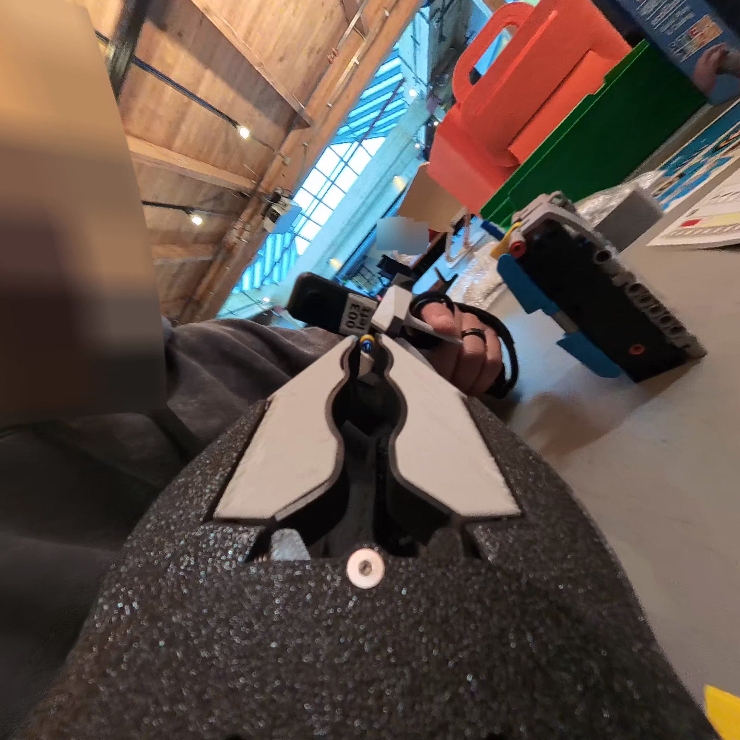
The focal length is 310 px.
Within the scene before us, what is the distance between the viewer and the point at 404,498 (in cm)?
7.0

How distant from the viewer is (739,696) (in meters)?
0.086

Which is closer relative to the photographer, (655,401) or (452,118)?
(655,401)

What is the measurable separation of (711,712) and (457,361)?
7.57 inches

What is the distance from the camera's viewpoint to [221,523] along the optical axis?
63 mm

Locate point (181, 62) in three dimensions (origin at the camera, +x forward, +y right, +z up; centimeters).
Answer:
(276.0, -167.7, 273.6)

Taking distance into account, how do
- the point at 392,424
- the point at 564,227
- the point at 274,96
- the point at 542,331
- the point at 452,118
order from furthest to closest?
1. the point at 274,96
2. the point at 452,118
3. the point at 392,424
4. the point at 542,331
5. the point at 564,227

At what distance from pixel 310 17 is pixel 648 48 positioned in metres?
4.853

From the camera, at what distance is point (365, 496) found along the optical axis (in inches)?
12.32

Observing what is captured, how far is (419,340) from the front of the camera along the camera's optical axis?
0.231 metres

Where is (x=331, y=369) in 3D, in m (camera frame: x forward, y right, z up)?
(0.108, -0.013, 0.000)

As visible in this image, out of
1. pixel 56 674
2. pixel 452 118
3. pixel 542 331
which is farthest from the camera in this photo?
pixel 452 118

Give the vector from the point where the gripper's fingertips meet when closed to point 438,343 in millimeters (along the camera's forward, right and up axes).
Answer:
(81, 52, 5)

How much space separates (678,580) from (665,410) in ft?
0.271

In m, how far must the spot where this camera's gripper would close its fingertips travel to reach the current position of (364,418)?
0.314

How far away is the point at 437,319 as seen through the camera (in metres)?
0.194

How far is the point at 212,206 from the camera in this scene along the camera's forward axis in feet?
14.863

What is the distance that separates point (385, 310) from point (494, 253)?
8.1 cm

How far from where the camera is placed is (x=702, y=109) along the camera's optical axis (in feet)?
1.252

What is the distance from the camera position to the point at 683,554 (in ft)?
0.379

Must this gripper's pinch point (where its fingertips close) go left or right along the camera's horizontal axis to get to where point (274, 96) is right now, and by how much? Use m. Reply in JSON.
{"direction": "left", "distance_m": 1.206}

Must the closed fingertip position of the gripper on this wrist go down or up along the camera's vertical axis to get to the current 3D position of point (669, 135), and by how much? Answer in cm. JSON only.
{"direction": "up", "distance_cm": 28.8}

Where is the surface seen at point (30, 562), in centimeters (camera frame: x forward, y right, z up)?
(19.7, -21.5, -12.2)

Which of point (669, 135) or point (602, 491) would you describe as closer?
point (602, 491)

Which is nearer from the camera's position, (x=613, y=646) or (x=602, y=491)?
(x=613, y=646)

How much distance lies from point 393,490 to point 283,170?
228.41 inches

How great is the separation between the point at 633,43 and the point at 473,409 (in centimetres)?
112.1
